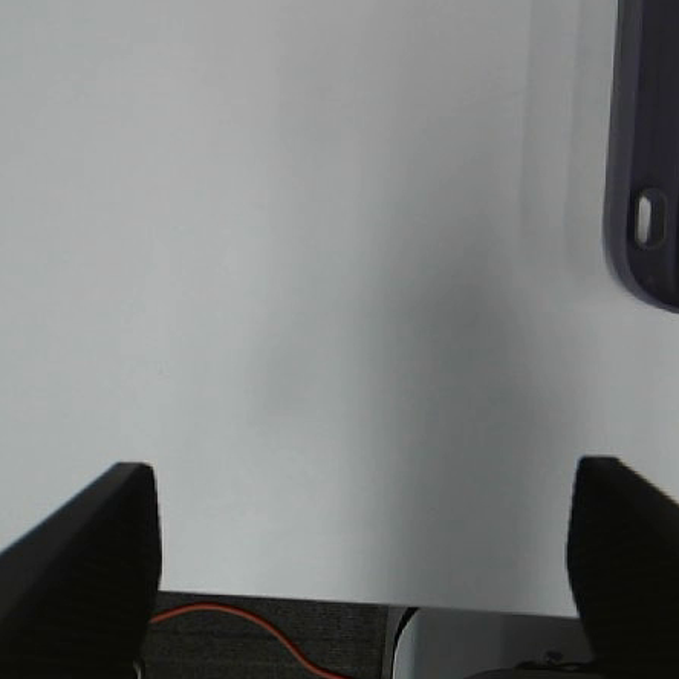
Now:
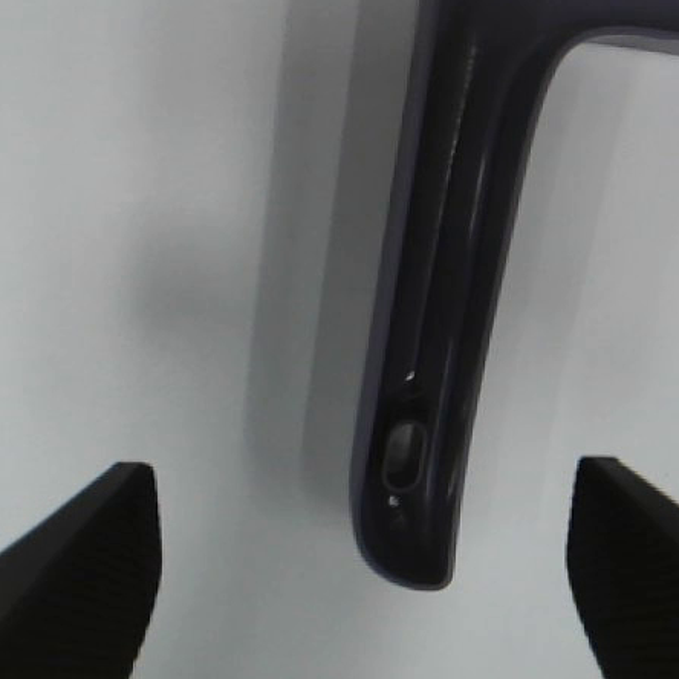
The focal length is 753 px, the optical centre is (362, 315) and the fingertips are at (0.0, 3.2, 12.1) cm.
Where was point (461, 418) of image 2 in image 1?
out of view
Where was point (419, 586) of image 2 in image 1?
[677, 310]
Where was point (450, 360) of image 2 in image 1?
out of view
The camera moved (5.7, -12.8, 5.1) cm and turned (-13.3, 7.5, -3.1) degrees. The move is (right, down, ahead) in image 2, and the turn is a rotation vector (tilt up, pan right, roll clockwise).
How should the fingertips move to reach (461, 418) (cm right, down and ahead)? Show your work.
In image 1: out of view, so can't triangulate
Depth by eye ≈ 20.9 cm
Right of the camera = (x − centre x) × depth ÷ focal length = (461 − 362) × 20.9 ÷ 753 = 2.7 cm
Down from the camera = (y − centre y) × depth ÷ focal length = (418 − 315) × 20.9 ÷ 753 = 2.9 cm
From the fingertips = (right, down, depth) − fingertips = (2.7, 2.9, 20.9) − (0.0, 3.2, 12.1) = (2.7, -0.3, 8.8) cm
Between the fingers? no
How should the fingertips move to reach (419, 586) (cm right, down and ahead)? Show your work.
In image 1: (677, 310)
Lens distortion: small
Corrected for the turn = (677, 310) rotated by (13.3, -7.5, 3.1) degrees = (577, 150)
Disparity in y = 150 − 586 = -436 px
Pixels from centre = 150 − 315 = -165 px
Depth = (focal length × move down − pixels from centre × move ahead) ÷ disparity = (753 × (-12.8) − (-165) × 5.1) ÷ (-436) = (-9638.4 − (-841.5)) ÷ (-436) = -8796.9 ÷ (-436) = 20.2 cm
Right of the camera = (x − centre x) × depth ÷ focal length = (419 − 362) × 20.2 ÷ 753 = 1.5 cm
Down from the camera = (y − centre y) × depth ÷ focal length = (586 − 315) × 20.2 ÷ 753 = 7.3 cm
From the fingertips = (right, down, depth) − fingertips = (1.5, 7.3, 20.2) − (0.0, 3.2, 12.1) = (1.5, 4.1, 8.1) cm
Between the fingers? no
